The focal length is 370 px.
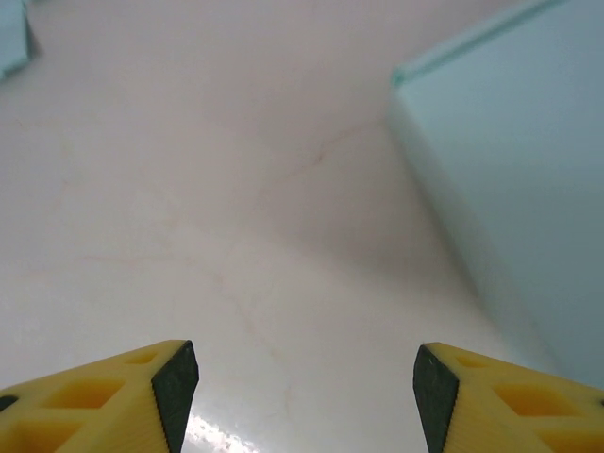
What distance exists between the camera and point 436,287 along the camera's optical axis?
6.65 inches

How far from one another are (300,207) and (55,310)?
0.475 ft

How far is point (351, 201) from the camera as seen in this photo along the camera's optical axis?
0.180 metres

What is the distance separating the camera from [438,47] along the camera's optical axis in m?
0.179

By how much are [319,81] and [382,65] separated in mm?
32

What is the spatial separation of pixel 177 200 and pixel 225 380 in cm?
9.4

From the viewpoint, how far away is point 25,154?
0.214 meters

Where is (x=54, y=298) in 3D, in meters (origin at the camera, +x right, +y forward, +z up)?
(-0.134, 0.200, -0.039)

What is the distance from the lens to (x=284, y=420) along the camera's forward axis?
0.173 meters

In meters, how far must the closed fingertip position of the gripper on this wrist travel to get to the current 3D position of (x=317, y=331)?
0.083

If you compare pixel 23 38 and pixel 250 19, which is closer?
pixel 250 19

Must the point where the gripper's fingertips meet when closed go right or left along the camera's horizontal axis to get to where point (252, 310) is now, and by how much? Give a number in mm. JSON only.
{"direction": "left", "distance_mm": 25}

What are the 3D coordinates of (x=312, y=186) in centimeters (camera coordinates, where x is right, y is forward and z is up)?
(0.6, 18.4, 2.0)

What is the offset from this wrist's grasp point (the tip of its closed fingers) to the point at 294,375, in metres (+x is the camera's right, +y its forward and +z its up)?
(-0.004, 0.081, -0.037)

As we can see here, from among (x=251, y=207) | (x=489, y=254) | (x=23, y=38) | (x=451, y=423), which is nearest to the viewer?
(x=451, y=423)

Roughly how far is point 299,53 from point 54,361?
209mm

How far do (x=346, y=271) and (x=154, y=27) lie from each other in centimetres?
17.4

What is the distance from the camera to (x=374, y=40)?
187mm

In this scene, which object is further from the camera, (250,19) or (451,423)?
(250,19)

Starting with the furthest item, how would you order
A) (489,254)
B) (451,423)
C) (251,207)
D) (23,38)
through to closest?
1. (23,38)
2. (251,207)
3. (489,254)
4. (451,423)

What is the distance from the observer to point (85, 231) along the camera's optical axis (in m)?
0.202

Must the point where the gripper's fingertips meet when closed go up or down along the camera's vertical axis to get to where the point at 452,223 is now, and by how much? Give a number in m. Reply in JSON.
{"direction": "up", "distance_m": 0.035}

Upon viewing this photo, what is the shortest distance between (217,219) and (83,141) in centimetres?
9.4

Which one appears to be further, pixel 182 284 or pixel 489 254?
pixel 182 284

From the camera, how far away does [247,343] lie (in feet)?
0.591

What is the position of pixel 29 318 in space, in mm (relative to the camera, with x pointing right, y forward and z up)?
(-148, 202, -50)

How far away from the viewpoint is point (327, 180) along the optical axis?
183mm
